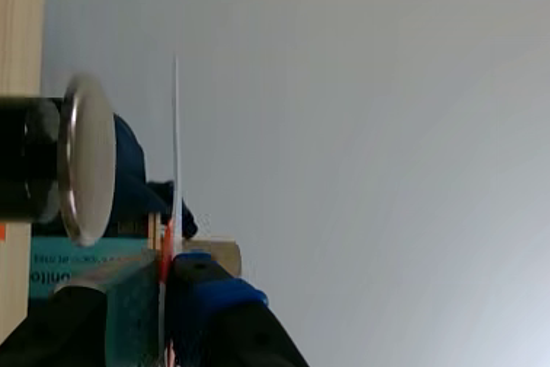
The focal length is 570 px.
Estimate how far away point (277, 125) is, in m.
1.07
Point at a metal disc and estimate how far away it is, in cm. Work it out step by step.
Pixel: (86, 150)
Endpoints: (86, 75), (86, 245)
Size in pixels = 245 − 75 = 170 px
Actual size ≈ 4.5 cm
Distance from the camera = focal length × actual size / size in pixels = 570 × 4.5 / 170 = 15.1 cm
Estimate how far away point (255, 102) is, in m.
1.05
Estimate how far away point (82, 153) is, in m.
0.15
